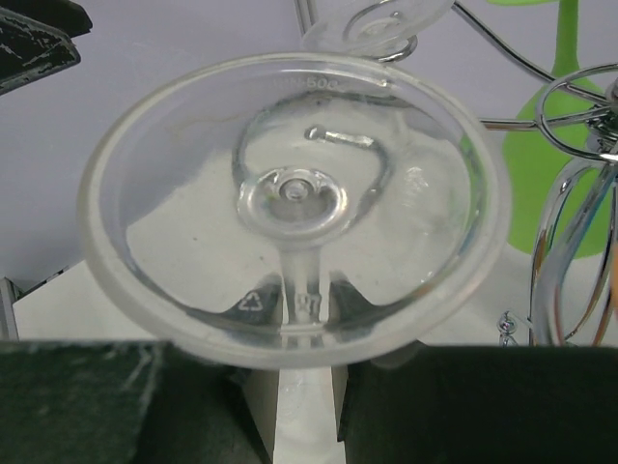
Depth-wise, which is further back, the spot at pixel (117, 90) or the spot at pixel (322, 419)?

The spot at pixel (117, 90).

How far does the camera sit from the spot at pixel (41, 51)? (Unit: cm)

About 15.7 cm.

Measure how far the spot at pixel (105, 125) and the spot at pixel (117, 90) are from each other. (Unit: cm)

About 6.1 cm.

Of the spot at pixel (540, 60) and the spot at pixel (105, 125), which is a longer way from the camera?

The spot at pixel (105, 125).

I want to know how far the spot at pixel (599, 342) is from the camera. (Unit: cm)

About 35.2 cm.

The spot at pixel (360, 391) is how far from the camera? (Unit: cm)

About 7.1 cm.

